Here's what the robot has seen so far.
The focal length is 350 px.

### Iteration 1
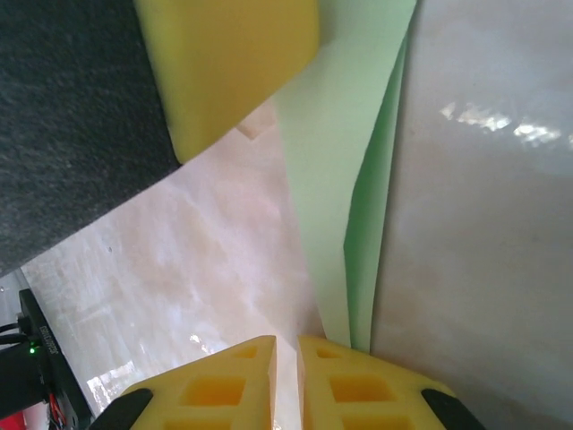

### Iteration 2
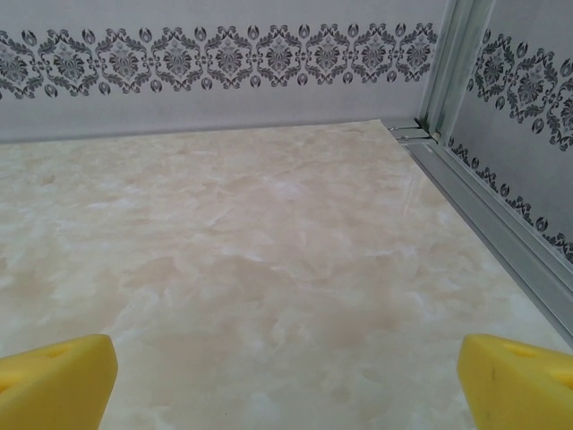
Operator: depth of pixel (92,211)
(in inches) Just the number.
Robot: 11.2
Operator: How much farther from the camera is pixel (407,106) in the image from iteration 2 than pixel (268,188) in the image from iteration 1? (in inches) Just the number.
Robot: 14.6
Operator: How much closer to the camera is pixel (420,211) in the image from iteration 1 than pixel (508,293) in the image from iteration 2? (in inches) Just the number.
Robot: 6.8
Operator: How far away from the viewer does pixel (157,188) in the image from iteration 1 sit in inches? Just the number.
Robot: 5.4
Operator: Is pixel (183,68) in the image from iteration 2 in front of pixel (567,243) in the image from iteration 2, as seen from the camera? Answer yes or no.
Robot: no
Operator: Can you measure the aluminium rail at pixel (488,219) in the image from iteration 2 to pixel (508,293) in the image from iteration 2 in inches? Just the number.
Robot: 4.8
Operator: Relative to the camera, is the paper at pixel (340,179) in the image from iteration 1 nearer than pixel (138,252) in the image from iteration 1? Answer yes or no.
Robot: yes
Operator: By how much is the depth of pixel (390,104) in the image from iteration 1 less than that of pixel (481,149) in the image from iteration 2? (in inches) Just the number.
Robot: 14.8
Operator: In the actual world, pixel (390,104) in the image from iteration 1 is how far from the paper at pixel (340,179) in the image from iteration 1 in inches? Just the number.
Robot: 0.7
